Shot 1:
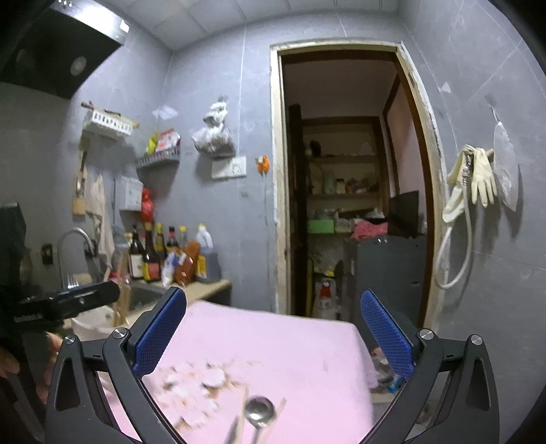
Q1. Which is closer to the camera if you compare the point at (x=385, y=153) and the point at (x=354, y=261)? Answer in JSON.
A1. {"answer": "point at (x=354, y=261)"}

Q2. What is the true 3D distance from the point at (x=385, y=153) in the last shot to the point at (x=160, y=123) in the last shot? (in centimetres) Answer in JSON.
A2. {"answer_cm": 193.4}

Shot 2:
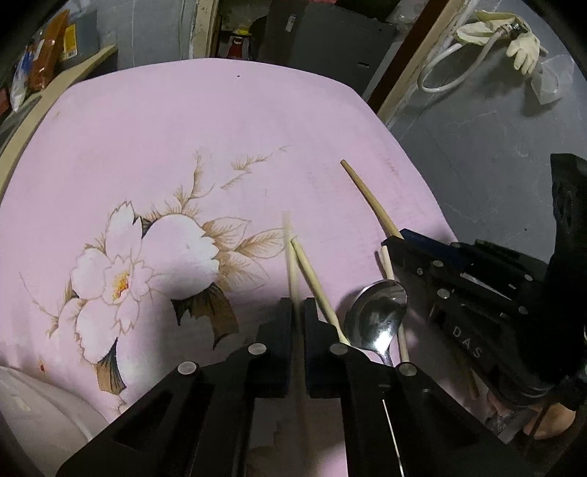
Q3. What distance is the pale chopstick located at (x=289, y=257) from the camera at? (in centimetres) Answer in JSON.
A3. {"answer_cm": 13.1}

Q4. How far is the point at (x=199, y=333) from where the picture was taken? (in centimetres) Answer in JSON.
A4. {"answer_cm": 10.0}

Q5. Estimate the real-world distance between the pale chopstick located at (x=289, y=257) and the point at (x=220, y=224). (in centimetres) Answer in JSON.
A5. {"answer_cm": 4.5}

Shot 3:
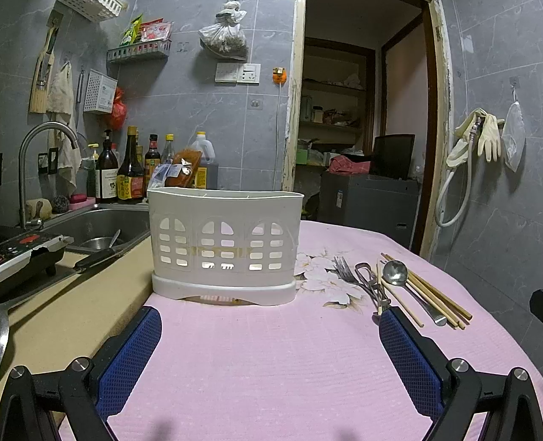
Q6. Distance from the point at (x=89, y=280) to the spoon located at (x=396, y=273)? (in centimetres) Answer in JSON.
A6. {"answer_cm": 45.6}

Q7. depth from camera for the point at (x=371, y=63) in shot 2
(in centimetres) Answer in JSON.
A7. {"answer_cm": 78.9}

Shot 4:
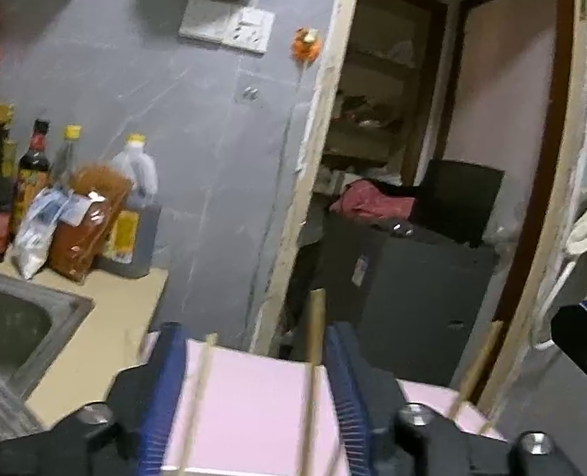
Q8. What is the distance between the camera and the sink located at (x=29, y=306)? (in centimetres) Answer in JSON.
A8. {"answer_cm": 51.4}

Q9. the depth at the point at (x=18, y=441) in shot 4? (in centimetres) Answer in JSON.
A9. {"answer_cm": 6.9}

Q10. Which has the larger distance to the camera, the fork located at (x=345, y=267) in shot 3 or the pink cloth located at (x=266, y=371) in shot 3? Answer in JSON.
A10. {"answer": "fork"}

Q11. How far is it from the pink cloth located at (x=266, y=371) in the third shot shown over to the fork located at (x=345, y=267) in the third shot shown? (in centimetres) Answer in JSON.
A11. {"answer_cm": 26.9}

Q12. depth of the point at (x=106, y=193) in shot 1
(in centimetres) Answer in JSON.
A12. {"answer_cm": 76.8}

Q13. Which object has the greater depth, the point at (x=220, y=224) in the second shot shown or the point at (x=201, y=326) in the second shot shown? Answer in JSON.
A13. {"answer": "point at (x=220, y=224) in the second shot shown"}

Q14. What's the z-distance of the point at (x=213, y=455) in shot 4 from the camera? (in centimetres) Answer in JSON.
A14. {"answer_cm": 34.8}

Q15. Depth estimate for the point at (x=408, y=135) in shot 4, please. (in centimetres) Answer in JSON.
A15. {"answer_cm": 213.1}

